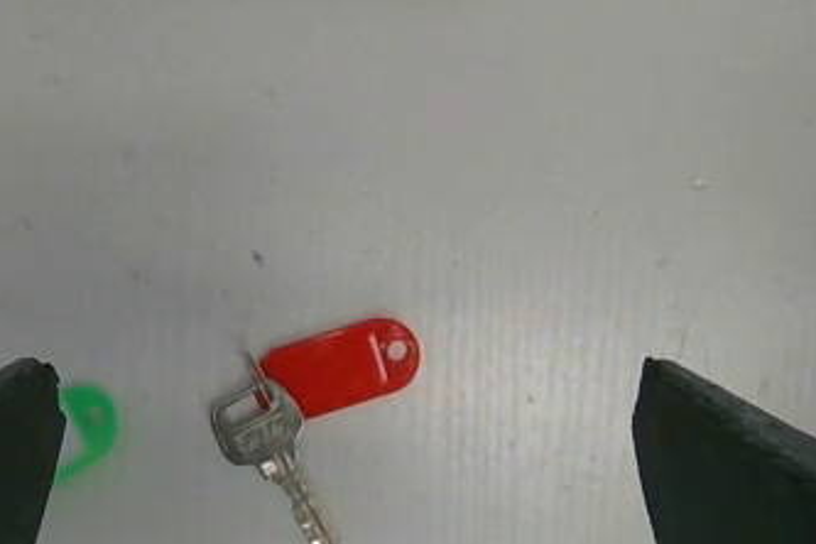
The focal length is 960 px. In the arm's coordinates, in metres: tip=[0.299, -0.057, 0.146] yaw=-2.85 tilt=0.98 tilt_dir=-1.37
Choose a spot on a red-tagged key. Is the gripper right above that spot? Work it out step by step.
Red-tagged key: pixel (361, 361)
Spot straight below the gripper: (296, 363)
Offset right in the image: about 0.019 m
Offset up in the image: about 0.001 m
Image right, in the arm's axes = (cos(yaw), sin(yaw)) = (cos(-2.85), sin(-2.85)) = (-0.958, -0.287)
Image up, in the arm's axes = (-sin(yaw), cos(yaw)) = (0.287, -0.958)
Move = offset right * image right + offset up * image up = 0.019 * (-0.958, -0.287) + 0.001 * (0.287, -0.958) = (-0.018, -0.006) m
Goal = tip + move = (0.299, -0.057) + (-0.018, -0.006) = (0.281, -0.063) m
Distance to move = sqrt((-0.018)^2 + (-0.006)^2) = 0.019 m
Lined up (within 0.02 m)? 0.019 < 0.02, so yes
